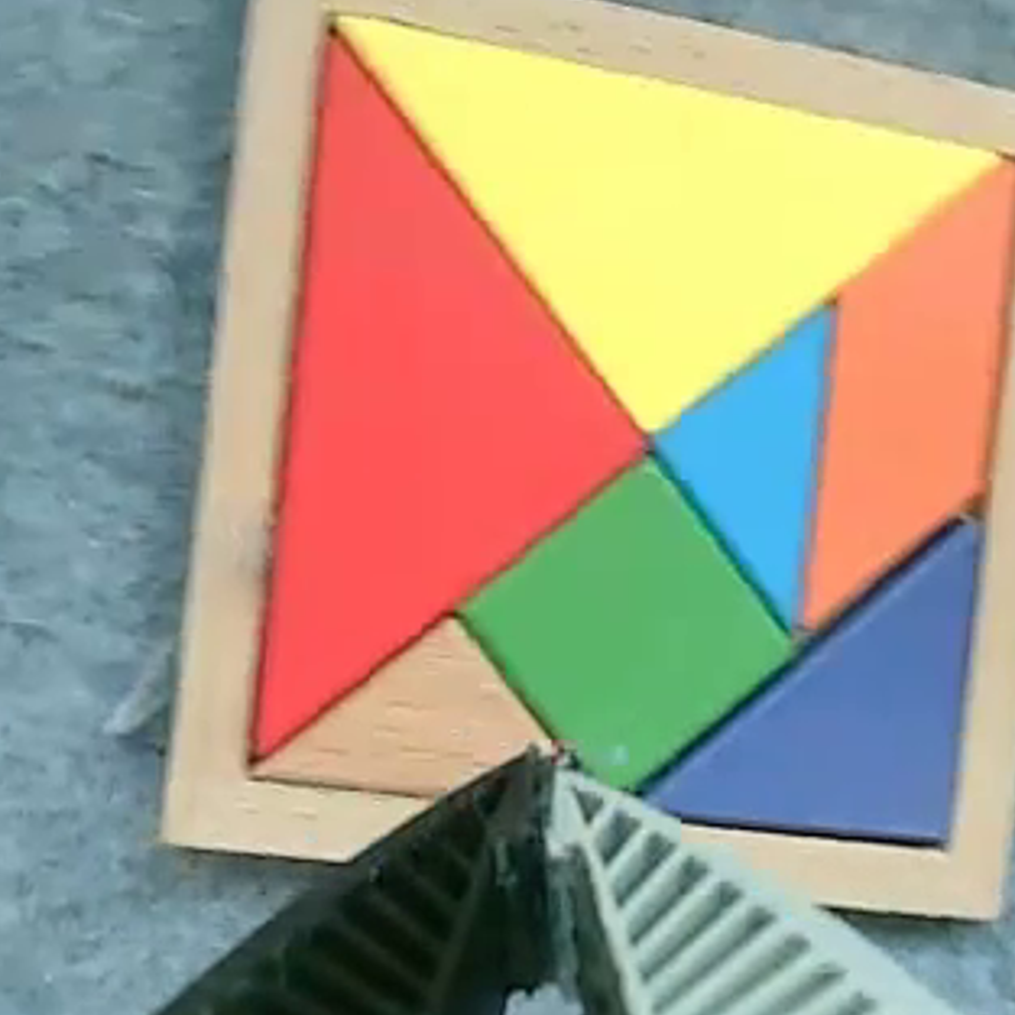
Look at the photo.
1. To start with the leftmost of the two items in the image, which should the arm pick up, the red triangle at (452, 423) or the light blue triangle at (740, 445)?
the red triangle
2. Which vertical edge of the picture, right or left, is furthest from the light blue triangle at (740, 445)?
left
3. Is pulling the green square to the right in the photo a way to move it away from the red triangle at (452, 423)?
yes
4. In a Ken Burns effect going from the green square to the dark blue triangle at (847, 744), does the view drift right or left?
right
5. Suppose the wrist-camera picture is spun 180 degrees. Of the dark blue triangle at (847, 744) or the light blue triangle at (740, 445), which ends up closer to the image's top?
the dark blue triangle
